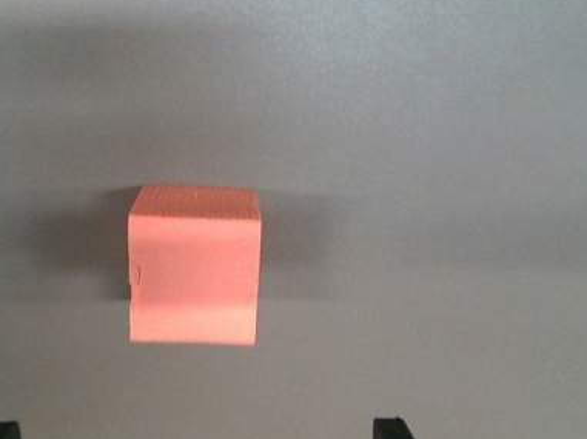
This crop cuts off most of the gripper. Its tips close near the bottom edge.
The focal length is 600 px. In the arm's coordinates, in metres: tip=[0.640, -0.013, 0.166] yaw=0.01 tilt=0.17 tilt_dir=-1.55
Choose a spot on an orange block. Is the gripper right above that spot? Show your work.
Orange block: pixel (191, 265)
Spot straight below the gripper: (211, 272)
Error right in the image ≈ -0.009 m
Error up in the image ≈ 0.004 m
Image right, in the arm's axes = (cos(yaw), sin(yaw)) = (cos(0.01), sin(0.01)) = (1.000, 0.010)
Image up, in the arm's axes = (-sin(yaw), cos(yaw)) = (-0.010, 1.000)
Move = error right × image right + error up × image up = -0.009 × (1.000, 0.010) + 0.004 × (-0.010, 1.000) = (-0.009, 0.004) m
Goal = tip + move = (0.640, -0.013) + (-0.009, 0.004) = (0.631, -0.009) m
Distance to move = √((-0.009)² + 0.004²) = 0.010 m
Lined up (within 0.02 m)? 0.010 < 0.02, so yes
